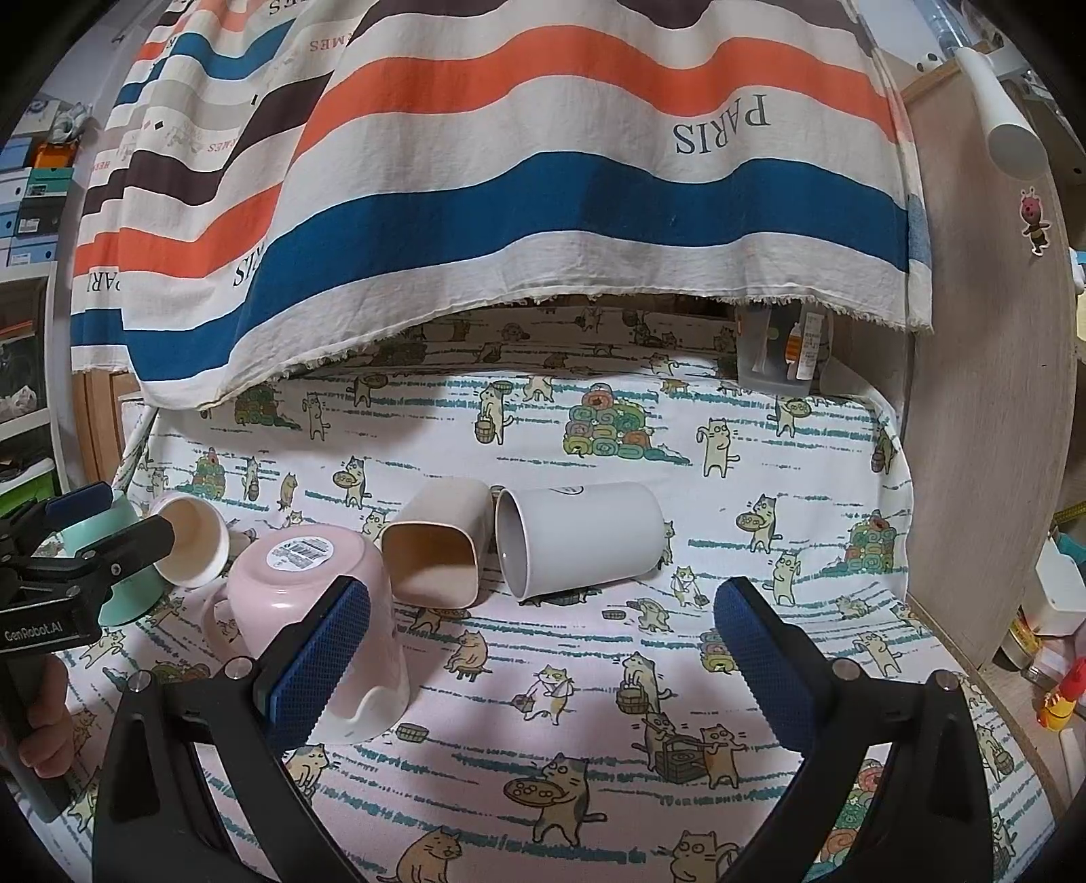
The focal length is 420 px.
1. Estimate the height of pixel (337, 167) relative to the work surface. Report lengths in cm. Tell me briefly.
Its height is 32.5 cm.
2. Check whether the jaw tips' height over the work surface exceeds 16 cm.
no
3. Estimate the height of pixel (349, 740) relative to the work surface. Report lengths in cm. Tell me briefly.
Its height is 0.0 cm.
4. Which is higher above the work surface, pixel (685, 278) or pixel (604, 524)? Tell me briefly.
It's pixel (685, 278).
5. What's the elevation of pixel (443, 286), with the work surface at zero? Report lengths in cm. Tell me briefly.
Its height is 22.7 cm.
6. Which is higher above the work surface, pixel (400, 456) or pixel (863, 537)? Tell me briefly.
It's pixel (400, 456).
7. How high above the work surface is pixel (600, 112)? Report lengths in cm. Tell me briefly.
Its height is 37.3 cm.
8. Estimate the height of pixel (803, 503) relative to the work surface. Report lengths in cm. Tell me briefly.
Its height is 6.3 cm.
